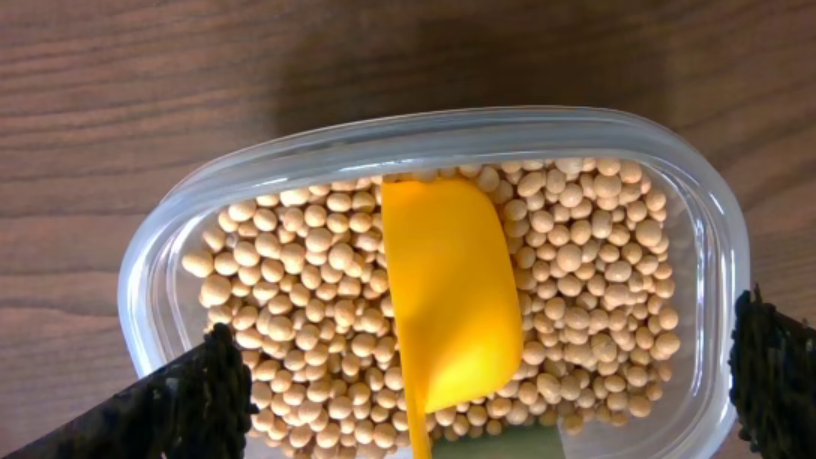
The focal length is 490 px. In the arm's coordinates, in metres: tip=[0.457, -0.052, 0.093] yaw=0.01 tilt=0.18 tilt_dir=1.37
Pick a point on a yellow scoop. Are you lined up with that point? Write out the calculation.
Yellow scoop: at (449, 261)
Where the gripper would land: (467, 289)
Offset right in the picture ≈ -0.005 m
Offset up in the picture ≈ 0.007 m
Picture right, in the arm's axes = (cos(yaw), sin(yaw)) = (cos(0.01), sin(0.01)) = (1.000, 0.010)
Picture up, in the arm's axes = (-sin(yaw), cos(yaw)) = (-0.010, 1.000)
Move = offset right · picture right + offset up · picture up = -0.005 · (1.000, 0.010) + 0.007 · (-0.010, 1.000) = (-0.005, 0.007) m
Goal = tip + move = (0.457, -0.052) + (-0.005, 0.007) = (0.452, -0.045) m
Length of the move = √((-0.005)² + 0.007²) = 0.009 m
Lined up (within 0.02 m)? 0.009 < 0.02, so yes
